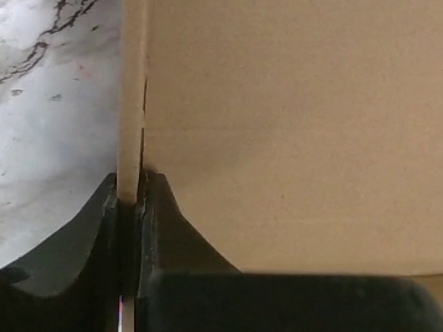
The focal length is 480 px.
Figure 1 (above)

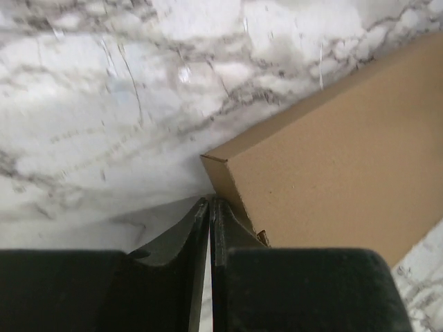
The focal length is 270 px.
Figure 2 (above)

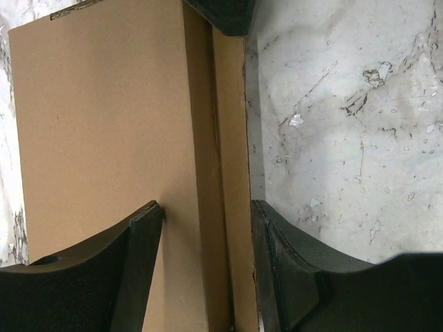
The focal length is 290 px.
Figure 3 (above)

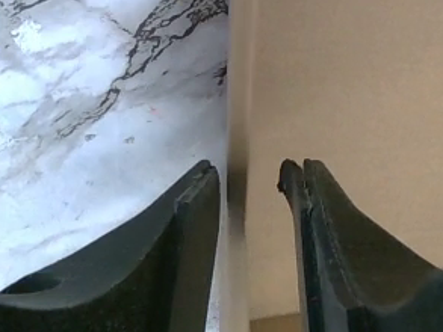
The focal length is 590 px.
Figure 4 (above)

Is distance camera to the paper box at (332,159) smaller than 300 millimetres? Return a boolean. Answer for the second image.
true
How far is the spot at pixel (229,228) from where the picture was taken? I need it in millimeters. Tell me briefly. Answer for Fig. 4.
Maybe 167 millimetres.
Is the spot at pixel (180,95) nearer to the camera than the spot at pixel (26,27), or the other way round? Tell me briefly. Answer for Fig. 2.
The spot at pixel (26,27), I think.
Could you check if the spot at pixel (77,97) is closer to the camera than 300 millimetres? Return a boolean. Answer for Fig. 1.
true
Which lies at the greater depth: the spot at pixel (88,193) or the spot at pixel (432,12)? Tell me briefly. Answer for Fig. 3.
It's the spot at pixel (88,193).
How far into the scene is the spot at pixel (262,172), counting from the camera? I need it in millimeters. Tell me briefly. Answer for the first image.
It's roughly 161 millimetres from the lens.
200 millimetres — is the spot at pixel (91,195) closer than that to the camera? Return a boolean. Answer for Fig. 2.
true
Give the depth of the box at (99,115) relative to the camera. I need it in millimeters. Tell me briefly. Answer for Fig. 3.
162 millimetres from the camera.
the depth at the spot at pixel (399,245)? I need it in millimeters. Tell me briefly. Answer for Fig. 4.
The depth is 89 millimetres.
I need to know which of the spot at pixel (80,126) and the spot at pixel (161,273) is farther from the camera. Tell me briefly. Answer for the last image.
My answer is the spot at pixel (80,126).
